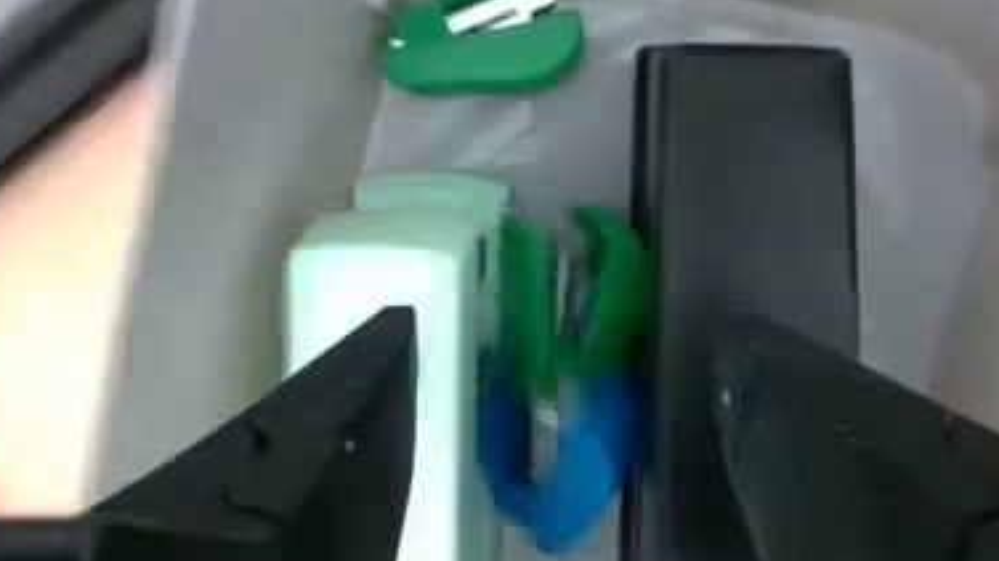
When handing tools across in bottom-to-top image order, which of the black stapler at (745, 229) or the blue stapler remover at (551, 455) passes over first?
The blue stapler remover
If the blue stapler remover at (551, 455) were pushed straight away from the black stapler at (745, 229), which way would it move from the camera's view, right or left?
Left
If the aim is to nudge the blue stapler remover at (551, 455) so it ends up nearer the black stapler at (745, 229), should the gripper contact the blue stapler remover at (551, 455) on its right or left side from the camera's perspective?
Left
